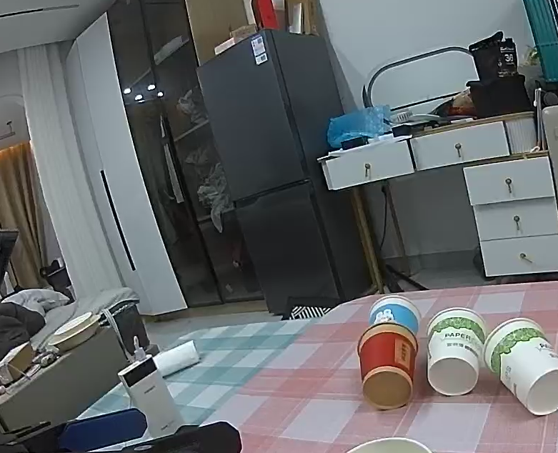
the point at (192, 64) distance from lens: 2.916m
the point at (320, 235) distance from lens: 2.392m
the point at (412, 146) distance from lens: 1.898m
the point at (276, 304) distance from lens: 2.792m
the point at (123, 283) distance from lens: 4.181m
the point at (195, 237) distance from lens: 3.398m
